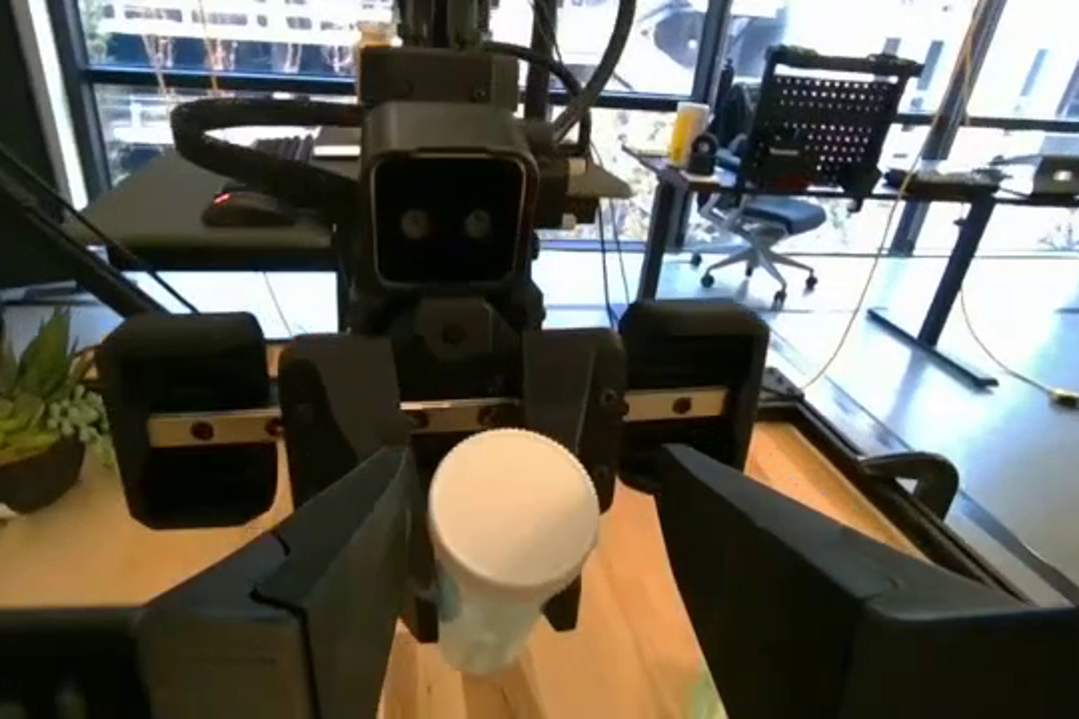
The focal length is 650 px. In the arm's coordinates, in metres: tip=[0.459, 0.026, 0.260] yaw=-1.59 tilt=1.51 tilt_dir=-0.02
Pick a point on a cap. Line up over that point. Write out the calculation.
Cap: at (514, 510)
Spot straight below the gripper: (545, 469)
Gap right in the image ~ -0.006 m
Gap up in the image ~ -0.009 m
Image right, in the arm's axes = (cos(yaw), sin(yaw)) = (cos(-1.59), sin(-1.59)) = (-0.019, -1.000)
Image up, in the arm's axes = (-sin(yaw), cos(yaw)) = (1.000, -0.019)
Move = gap right * image right + gap up * image up = -0.006 * (-0.019, -1.000) + (-0.009) * (1.000, -0.019) = (-0.009, 0.006) m
New position = tip + move = (0.459, 0.026) + (-0.009, 0.006) = (0.450, 0.032) m
Distance to move = sqrt((-0.009)**2 + 0.006**2) = 0.011 m
Already lined up (within 0.02 m)? 0.011 < 0.02, so yes
